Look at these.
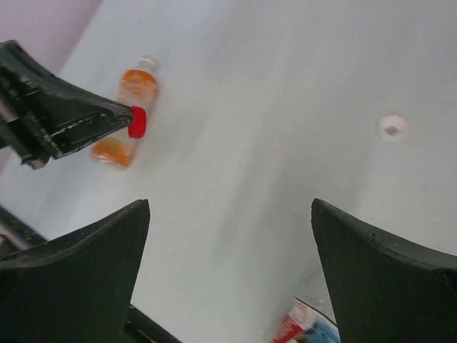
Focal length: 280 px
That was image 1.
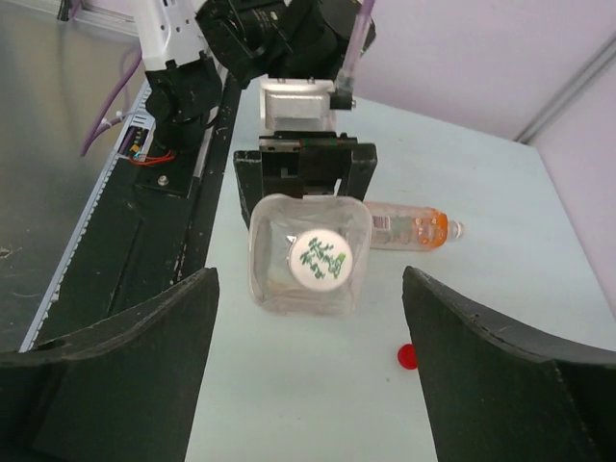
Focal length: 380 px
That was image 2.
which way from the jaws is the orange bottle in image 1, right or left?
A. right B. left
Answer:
B.
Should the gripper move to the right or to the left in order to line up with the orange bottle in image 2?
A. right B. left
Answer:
A.
